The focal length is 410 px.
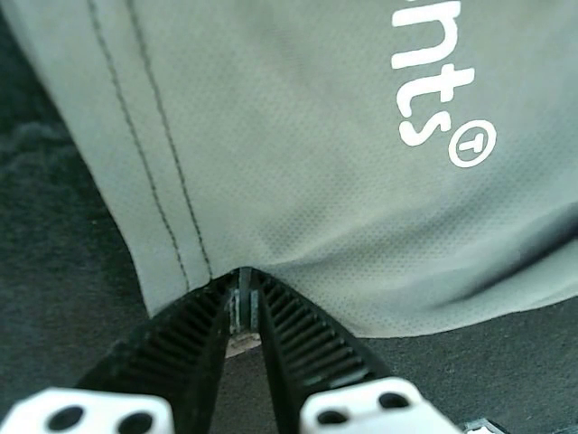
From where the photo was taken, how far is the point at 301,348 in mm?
92

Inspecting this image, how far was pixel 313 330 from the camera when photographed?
97 millimetres

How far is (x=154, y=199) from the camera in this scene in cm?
10.5

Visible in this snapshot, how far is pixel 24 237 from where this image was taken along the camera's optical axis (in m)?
0.109

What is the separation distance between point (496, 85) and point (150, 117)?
0.307 ft

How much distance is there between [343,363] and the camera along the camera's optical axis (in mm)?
88

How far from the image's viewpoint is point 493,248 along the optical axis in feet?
0.462

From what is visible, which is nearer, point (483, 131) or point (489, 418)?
point (483, 131)

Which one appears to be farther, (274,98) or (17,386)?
(17,386)

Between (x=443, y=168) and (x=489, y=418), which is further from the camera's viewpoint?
(x=489, y=418)

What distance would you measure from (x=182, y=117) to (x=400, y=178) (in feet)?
0.208

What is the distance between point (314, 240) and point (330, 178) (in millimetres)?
20

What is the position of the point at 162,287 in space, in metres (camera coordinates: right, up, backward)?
(-0.033, -0.022, -0.117)

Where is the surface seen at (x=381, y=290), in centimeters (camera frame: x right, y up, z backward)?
(3.4, -2.6, -13.6)

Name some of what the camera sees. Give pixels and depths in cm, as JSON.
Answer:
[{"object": "stitched hem", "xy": [172, 182], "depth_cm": 10.3}]

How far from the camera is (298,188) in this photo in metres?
0.111

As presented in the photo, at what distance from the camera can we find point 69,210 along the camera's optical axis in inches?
4.13
